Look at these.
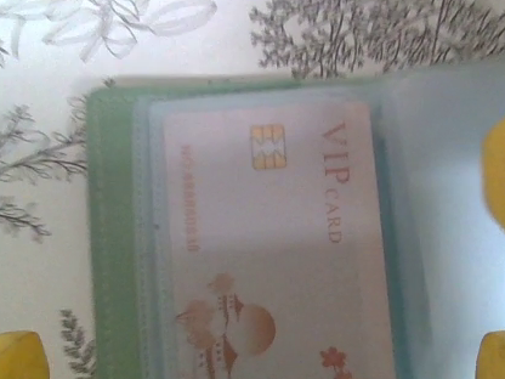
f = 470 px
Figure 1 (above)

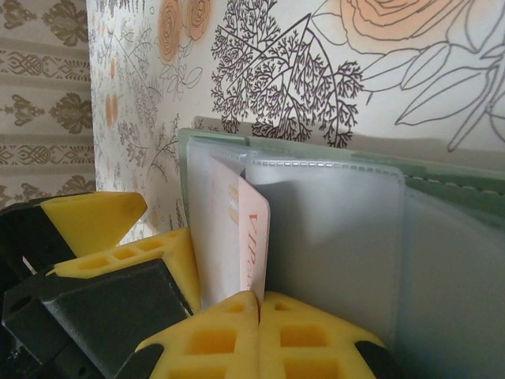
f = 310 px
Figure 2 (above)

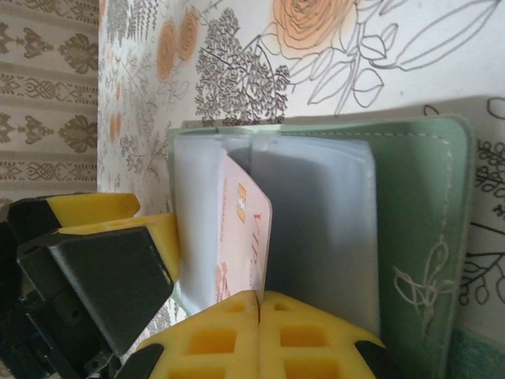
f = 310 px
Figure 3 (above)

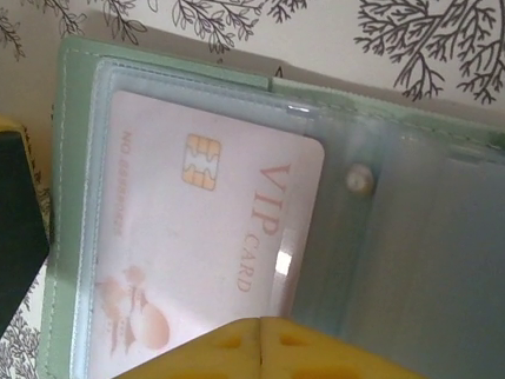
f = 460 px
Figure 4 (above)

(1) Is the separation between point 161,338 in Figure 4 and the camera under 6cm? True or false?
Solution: False.
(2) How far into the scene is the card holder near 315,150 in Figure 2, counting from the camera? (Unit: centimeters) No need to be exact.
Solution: 9cm.
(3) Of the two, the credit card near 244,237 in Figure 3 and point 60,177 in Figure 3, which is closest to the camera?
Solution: The credit card near 244,237 in Figure 3.
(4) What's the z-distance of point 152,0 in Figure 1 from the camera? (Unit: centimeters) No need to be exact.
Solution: 14cm.
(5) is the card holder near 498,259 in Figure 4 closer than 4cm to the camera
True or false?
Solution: False.
